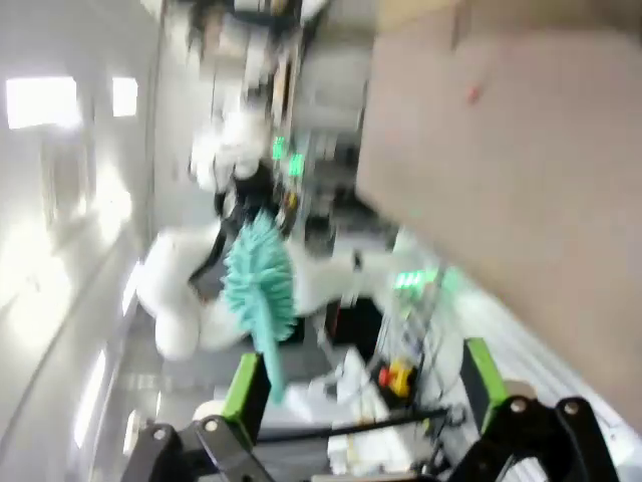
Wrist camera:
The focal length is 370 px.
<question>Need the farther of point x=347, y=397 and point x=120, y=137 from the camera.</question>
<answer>Point x=120, y=137</answer>
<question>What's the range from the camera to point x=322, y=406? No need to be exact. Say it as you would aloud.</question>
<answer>Three feet</answer>
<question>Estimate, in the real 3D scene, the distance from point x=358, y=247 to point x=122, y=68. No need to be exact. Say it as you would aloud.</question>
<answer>Twelve feet</answer>
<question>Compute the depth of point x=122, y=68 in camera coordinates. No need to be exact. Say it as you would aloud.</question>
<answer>Twelve feet</answer>
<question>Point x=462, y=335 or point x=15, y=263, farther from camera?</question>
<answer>Point x=15, y=263</answer>
